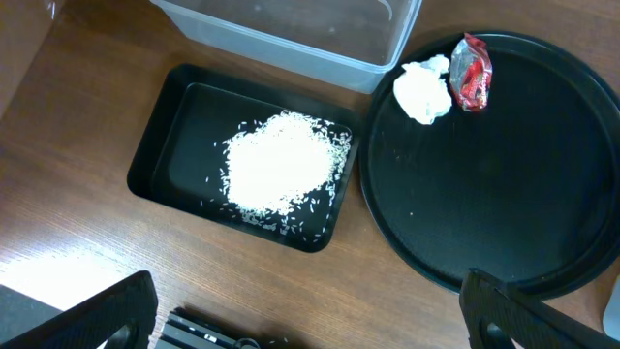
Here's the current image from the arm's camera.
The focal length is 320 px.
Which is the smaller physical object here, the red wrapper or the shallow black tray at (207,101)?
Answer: the red wrapper
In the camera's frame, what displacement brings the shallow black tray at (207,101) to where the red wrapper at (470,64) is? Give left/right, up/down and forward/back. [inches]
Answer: right by 13.9 inches, up by 1.5 inches, back by 1.7 inches
